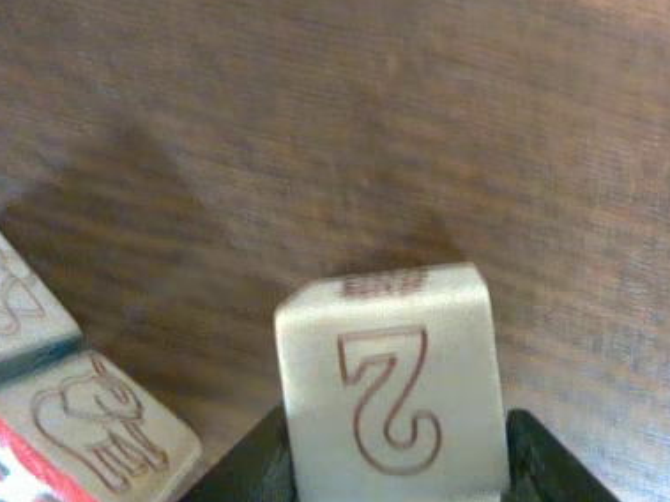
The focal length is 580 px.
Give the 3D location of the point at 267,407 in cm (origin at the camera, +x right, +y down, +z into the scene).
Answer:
(-1.3, 3.0, 11.4)

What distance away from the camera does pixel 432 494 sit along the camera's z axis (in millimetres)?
79

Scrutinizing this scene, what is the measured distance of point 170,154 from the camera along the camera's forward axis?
0.114 metres

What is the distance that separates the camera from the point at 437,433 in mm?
79

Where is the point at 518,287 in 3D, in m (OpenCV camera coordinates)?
(0.035, 0.007, 0.105)

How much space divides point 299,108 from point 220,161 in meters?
0.018

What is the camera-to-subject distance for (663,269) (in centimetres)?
10.1

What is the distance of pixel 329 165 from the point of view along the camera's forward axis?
110 mm

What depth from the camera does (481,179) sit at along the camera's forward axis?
0.105m

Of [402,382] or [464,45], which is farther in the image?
[464,45]

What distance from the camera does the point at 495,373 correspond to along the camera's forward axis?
78mm

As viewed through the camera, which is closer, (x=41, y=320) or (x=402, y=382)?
(x=402, y=382)

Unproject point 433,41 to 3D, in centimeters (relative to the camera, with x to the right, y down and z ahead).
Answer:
(1.9, -3.9, 10.5)

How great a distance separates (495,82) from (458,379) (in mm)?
57

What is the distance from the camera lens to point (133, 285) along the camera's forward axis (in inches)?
4.61

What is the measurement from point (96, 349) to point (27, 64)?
58mm

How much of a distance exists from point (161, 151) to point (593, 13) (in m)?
0.086

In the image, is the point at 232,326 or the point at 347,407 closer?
the point at 347,407

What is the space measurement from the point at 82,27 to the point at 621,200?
0.358 feet

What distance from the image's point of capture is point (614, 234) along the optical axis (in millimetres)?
102

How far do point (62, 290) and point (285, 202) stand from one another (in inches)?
1.88
